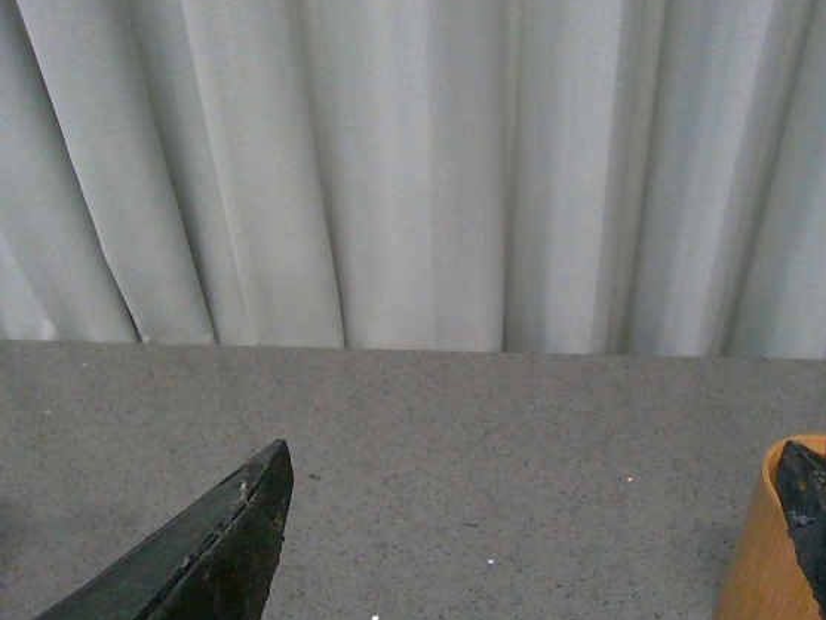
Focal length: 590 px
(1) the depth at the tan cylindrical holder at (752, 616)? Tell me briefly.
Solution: 32.4cm or so.
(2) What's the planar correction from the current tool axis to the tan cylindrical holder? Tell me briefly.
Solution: Jog 14.5cm right and 23.4cm down.
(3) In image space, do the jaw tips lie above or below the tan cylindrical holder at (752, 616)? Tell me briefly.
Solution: In the picture, the jaw tips are above the tan cylindrical holder at (752, 616).
